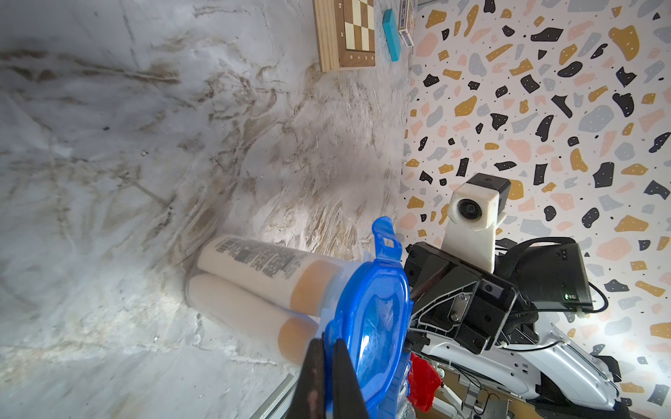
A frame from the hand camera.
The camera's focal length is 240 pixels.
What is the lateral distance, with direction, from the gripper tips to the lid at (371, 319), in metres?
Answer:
right: 0.022 metres
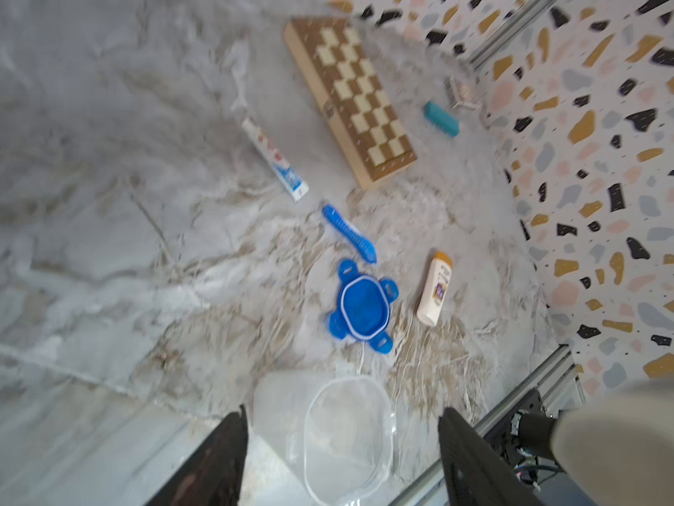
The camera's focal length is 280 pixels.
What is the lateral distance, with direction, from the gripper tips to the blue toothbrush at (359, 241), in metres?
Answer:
right: 0.021 metres
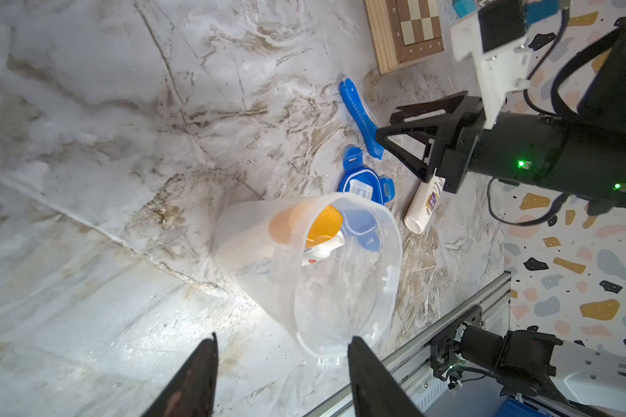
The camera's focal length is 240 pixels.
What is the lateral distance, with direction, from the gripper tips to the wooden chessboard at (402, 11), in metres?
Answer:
right: 0.150 metres
